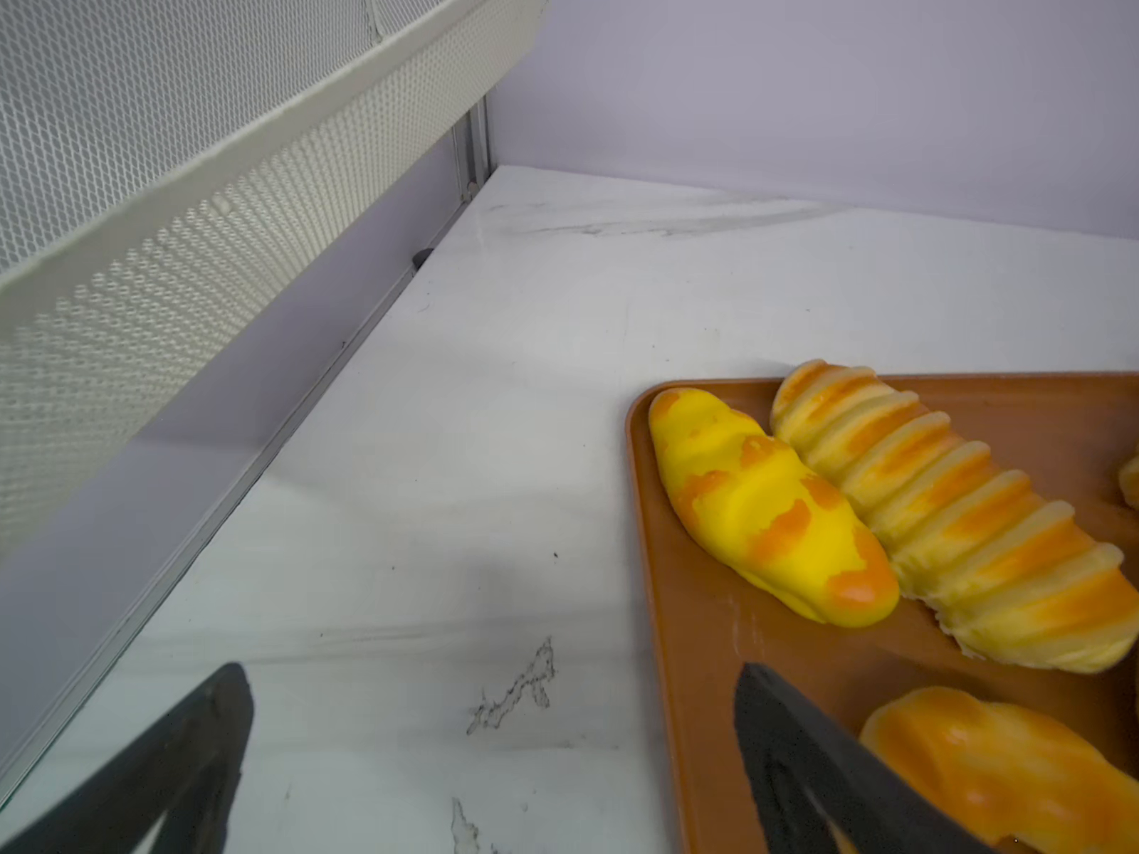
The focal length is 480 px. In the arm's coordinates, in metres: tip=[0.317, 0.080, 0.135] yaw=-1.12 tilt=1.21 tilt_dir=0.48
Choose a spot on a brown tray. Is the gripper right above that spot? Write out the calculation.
Brown tray: pixel (1064, 425)
Going straight down, the gripper lands at: (519, 791)
Error right in the image: about 0.289 m
Error up in the image: about 0.137 m
Image right, in the arm's axes = (cos(yaw), sin(yaw)) = (cos(-1.12), sin(-1.12)) = (0.436, -0.900)
Image up, in the arm's axes = (-sin(yaw), cos(yaw)) = (0.900, 0.436)
Move = error right * image right + error up * image up = 0.289 * (0.436, -0.900) + 0.137 * (0.900, 0.436) = (0.249, -0.200) m
New position = tip + move = (0.317, 0.080) + (0.249, -0.200) = (0.566, -0.120) m
Distance to move = sqrt(0.249^2 + (-0.200)^2) = 0.319 m
Lined up (within 0.02 m)? 0.319 >= 0.02, so no
